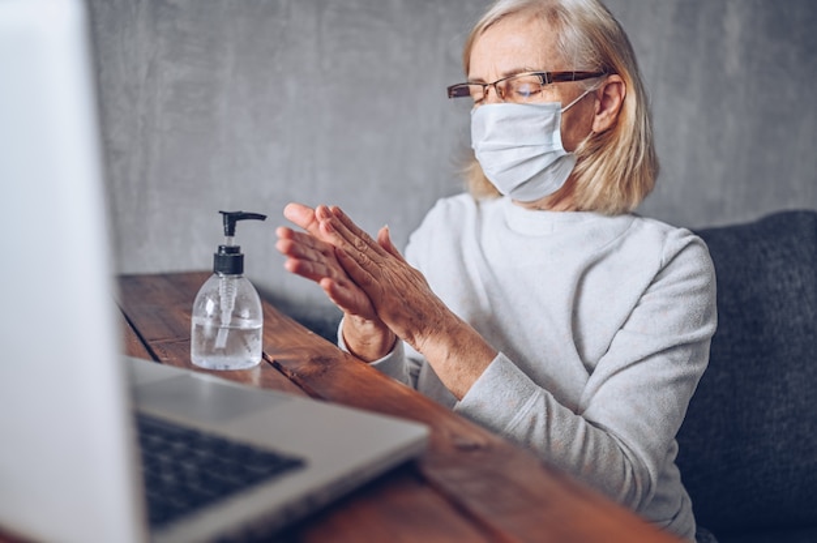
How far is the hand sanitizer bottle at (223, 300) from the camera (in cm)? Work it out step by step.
Endpoints: (230, 211), (226, 371)
True span ≈ 19.2 cm
Span in the image = √((230 - 226)² + (371 - 211)²) = 160 px
Focal length ≈ 830 px
Depth = focal length · true span / span in the image = 830 · 19.2 / 160 = 99.6 cm
